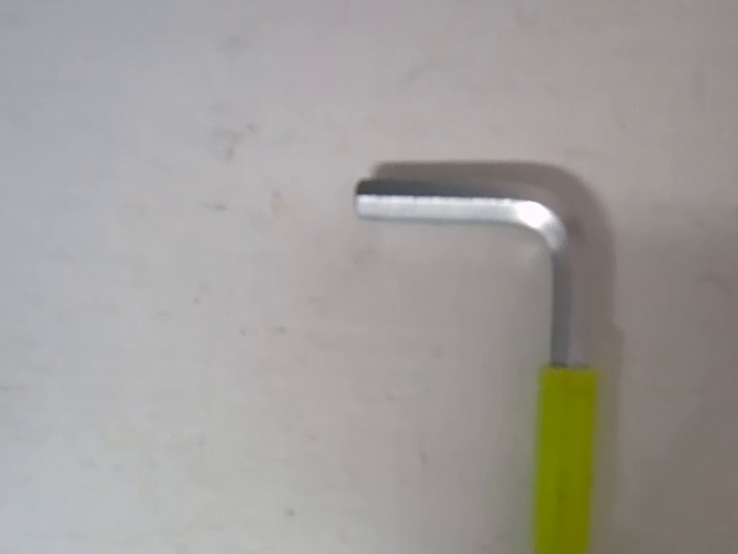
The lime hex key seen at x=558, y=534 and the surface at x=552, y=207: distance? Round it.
It's about 4 cm.
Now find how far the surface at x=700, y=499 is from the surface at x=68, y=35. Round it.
That's roughly 10 cm.
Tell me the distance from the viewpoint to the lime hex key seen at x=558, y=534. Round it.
About 7 cm from the camera.
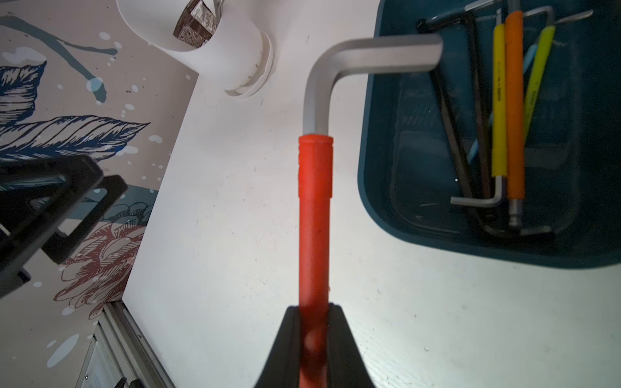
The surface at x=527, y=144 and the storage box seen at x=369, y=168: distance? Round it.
It's about 13 cm.
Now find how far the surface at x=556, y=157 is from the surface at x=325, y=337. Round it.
That's roughly 22 cm.
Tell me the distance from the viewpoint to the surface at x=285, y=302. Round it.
About 26 cm from the camera.
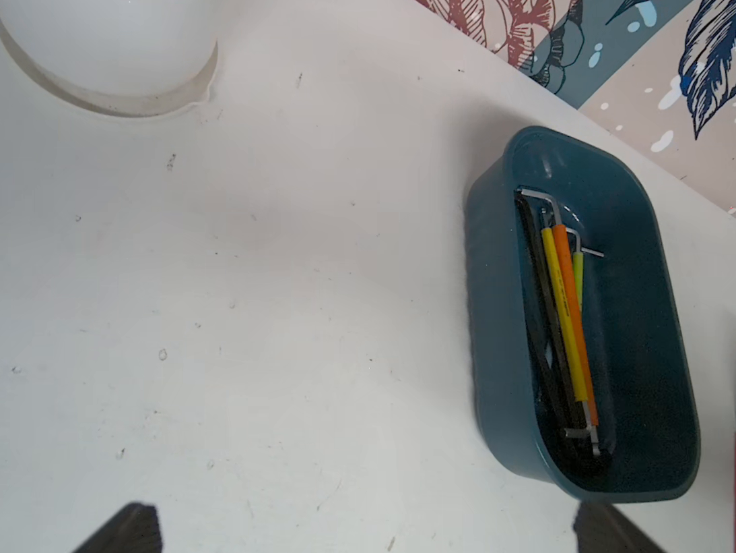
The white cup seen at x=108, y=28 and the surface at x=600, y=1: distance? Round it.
It's about 42 cm.
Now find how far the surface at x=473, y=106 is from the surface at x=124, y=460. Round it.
That's roughly 37 cm.
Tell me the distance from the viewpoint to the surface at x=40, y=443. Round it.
About 22 cm from the camera.
